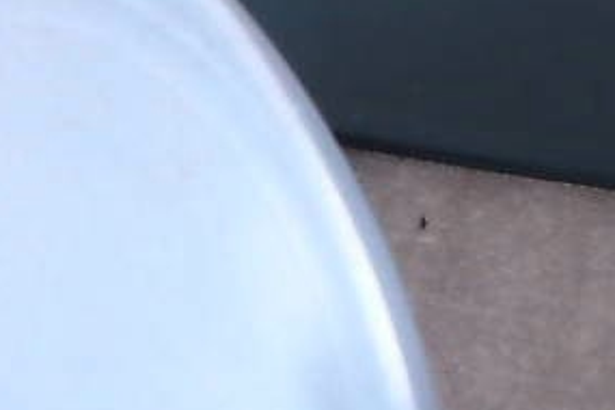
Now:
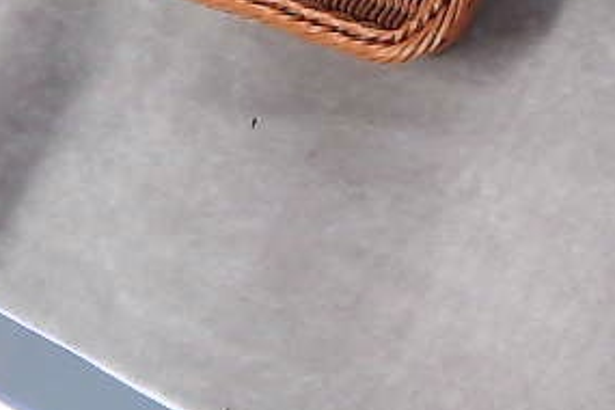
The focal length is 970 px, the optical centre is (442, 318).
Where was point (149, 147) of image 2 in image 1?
out of view
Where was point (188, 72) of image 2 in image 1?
out of view
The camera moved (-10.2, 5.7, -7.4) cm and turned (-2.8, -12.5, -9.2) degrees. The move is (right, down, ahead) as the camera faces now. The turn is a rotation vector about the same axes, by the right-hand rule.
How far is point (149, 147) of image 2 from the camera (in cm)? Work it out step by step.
Same point in image 1: out of view, so can't triangulate
Depth by eye: about 54.3 cm
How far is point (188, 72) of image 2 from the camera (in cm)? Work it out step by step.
Same point in image 1: out of view, so can't triangulate
Depth by eye: about 54.6 cm
